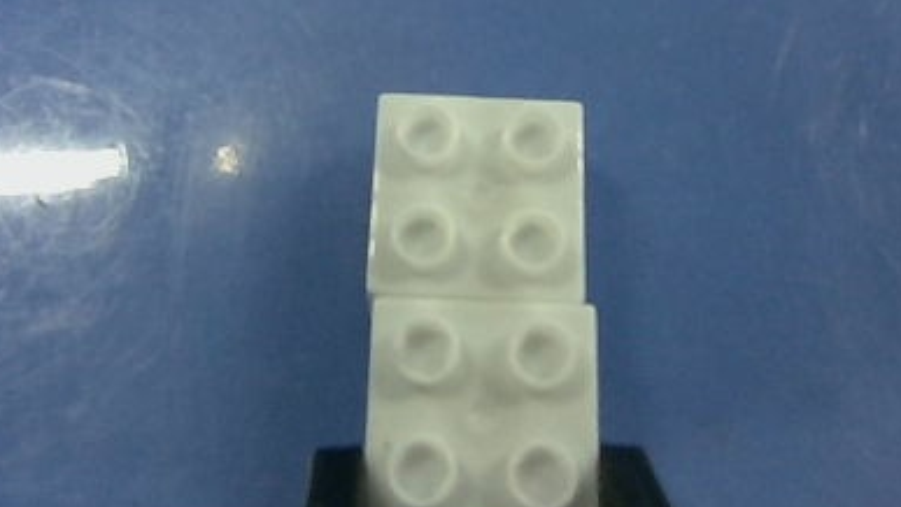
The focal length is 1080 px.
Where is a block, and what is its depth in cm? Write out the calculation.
Pixel: (483, 429)
Opposite edges: (369, 416), (597, 422)
Size in pixels = sqrt((597 - 369)^2 + (422 - 416)^2) = 228 px
True size ≈ 3.1 cm
Depth = focal length * true size / size in pixels = 1080 * 3.1 / 228 = 14.7 cm
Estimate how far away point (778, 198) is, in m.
0.183
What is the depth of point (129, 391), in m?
0.171
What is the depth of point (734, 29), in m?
0.196
